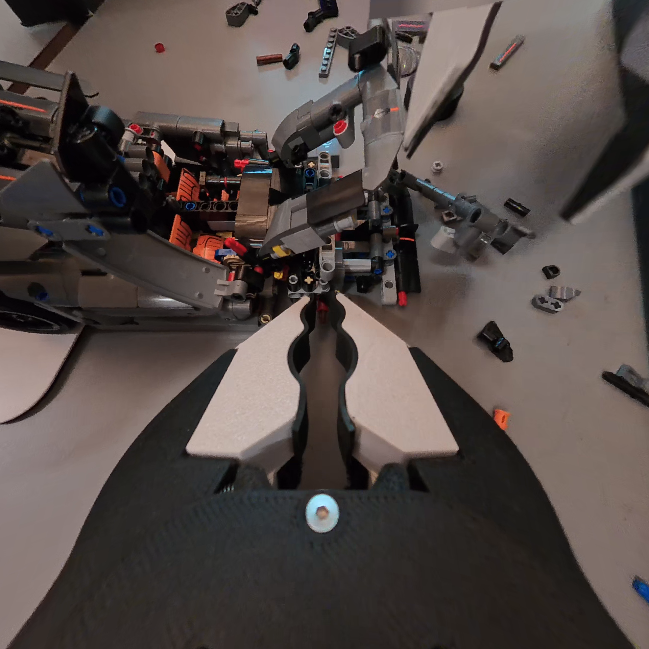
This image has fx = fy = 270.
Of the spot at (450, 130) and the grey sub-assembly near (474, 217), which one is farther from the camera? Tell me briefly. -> Farther: the spot at (450, 130)
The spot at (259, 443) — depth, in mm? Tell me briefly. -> Close to 65 mm.
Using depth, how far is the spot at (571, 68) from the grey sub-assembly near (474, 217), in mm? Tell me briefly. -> Around 224 mm.
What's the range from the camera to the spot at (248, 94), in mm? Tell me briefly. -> The spot at (248, 94) sits about 235 mm away.
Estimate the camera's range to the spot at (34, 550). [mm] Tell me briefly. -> Somewhere near 134 mm.
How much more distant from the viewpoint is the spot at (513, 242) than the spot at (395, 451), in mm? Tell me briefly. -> 110 mm behind.
